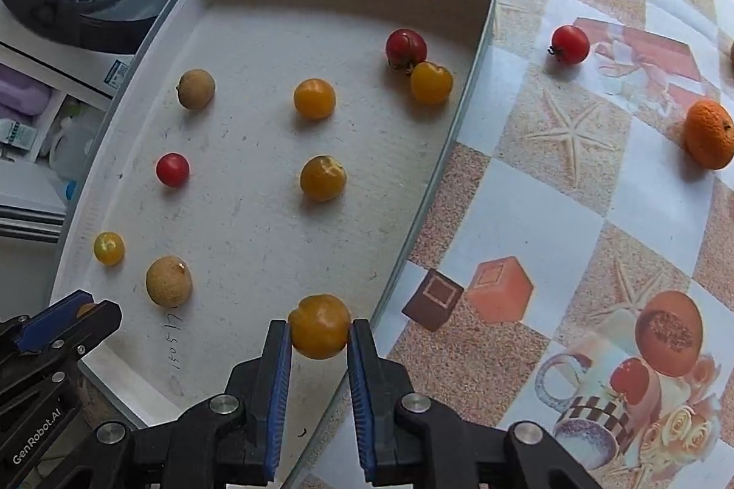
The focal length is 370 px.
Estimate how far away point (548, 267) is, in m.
0.151
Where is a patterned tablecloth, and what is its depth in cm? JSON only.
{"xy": [570, 249], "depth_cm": 14.8}
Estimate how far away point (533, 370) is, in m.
0.147
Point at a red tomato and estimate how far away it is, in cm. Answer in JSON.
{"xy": [570, 44], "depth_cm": 13.9}
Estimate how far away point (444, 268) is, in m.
0.169
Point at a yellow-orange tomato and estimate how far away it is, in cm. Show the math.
Pixel: (318, 326)
Edge pixels: (314, 295), (327, 359)
Size in the image = √((327 - 314)² + (359 - 295)²) = 65 px
Real size ≈ 2.3 cm
Depth = focal length × real size / size in the image = 370 × 2.3 / 65 = 13.1 cm
